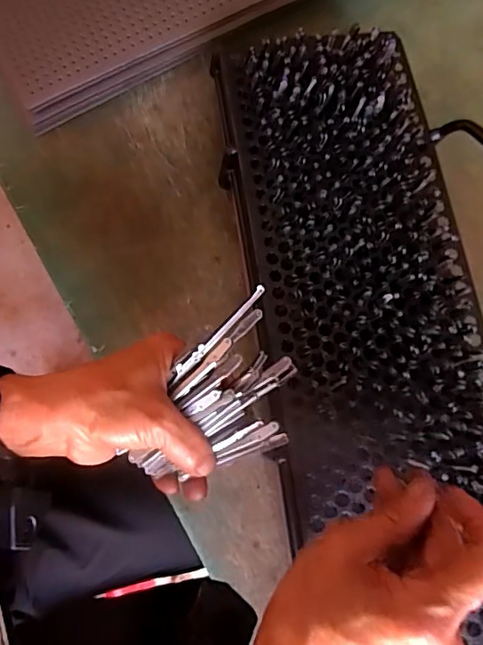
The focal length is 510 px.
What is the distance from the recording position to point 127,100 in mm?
439

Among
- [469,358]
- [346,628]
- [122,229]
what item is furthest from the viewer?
[122,229]

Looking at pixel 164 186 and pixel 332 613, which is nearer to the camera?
pixel 332 613

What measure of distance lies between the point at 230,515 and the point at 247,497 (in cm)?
1.7

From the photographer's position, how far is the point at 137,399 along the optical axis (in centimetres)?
27.3

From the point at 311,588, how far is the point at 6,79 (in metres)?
0.43

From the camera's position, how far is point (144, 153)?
1.413 ft

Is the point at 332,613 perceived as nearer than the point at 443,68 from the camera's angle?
Yes

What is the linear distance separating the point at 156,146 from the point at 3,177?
0.14 meters

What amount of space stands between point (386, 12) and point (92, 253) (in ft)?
1.17

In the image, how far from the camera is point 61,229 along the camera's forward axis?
0.41 meters

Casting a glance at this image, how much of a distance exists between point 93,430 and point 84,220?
0.681ft

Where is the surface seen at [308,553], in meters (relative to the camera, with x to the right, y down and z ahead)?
(0.029, 0.111, 0.276)

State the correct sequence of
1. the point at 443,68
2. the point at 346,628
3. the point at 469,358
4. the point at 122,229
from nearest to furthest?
the point at 346,628 < the point at 469,358 < the point at 122,229 < the point at 443,68

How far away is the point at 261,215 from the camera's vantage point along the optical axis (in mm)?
363

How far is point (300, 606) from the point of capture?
26.3cm

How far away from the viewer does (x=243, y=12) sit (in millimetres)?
434

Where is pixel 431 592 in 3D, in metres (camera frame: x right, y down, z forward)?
(0.074, 0.107, 0.238)

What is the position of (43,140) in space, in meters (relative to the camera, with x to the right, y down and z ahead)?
(-0.175, -0.162, 0.416)

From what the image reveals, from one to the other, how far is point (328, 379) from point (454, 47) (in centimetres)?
35.7

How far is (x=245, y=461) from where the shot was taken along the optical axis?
40.5 centimetres

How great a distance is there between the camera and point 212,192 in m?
0.43
